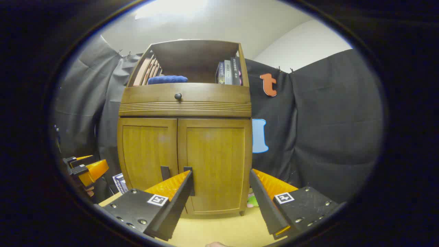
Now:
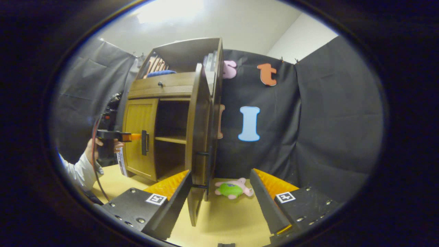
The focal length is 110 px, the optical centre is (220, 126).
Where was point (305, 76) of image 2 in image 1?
[301, 87]
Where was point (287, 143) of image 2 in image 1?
[288, 149]
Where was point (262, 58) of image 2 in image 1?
[263, 67]
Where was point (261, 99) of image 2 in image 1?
[264, 110]
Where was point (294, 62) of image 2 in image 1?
[289, 72]
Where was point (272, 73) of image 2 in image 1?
[273, 83]
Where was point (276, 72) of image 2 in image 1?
[276, 82]
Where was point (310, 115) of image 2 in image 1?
[307, 123]
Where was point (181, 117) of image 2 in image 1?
hidden
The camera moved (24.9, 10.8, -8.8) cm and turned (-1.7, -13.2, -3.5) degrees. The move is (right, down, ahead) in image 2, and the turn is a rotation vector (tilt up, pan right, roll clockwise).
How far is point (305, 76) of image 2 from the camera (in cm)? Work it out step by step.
Match in image 1: (301, 87)
Lens distortion: too large to triangulate
Depth ≈ 72.2 cm
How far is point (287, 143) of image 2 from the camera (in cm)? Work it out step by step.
Match in image 1: (288, 149)
Lens distortion: too large to triangulate
Depth ≈ 82.5 cm
